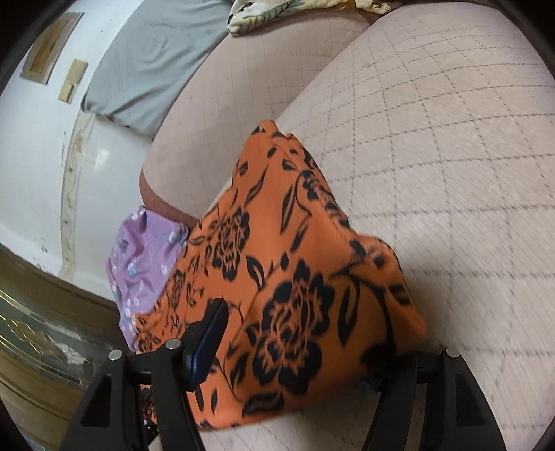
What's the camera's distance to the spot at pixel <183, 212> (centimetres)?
46.8 centimetres from the camera.

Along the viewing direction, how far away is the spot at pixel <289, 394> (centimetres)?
The depth is 8.8 centimetres.

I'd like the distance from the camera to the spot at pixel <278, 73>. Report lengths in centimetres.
Somewhere near 30.8 centimetres.

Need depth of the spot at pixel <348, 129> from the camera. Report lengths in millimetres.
Looks like 171 millimetres.

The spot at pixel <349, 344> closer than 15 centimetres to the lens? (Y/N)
Y

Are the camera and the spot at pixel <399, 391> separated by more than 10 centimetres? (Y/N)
N

